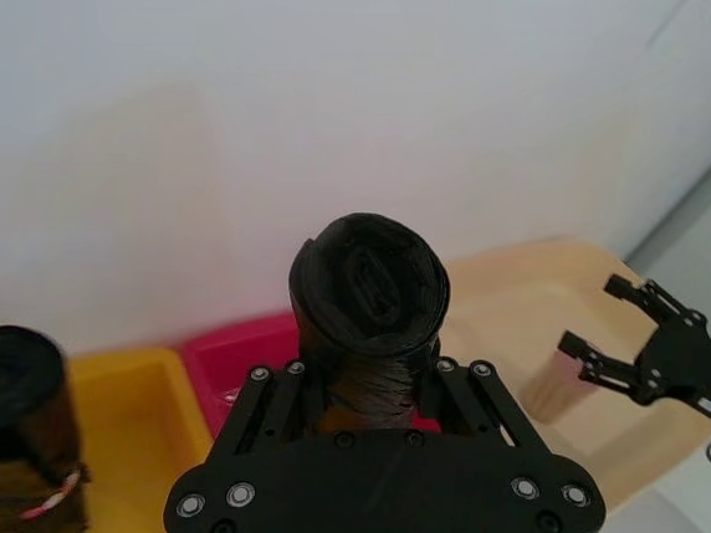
How far away from the viewer does the stickered roll at (14,457) sit?
(1) 32 cm
(2) 18 cm
Answer:
2
Which is closer to the camera if you compare the plain bag at (368,296) and the spot at pixel (455,332)?
(1) the spot at pixel (455,332)
(2) the plain bag at (368,296)
Answer:
2
Tell me the distance between the camera and the spot at pixel (233,374).
(1) 6 cm
(2) 21 cm
(3) 11 cm
(4) 37 cm
Answer:
4
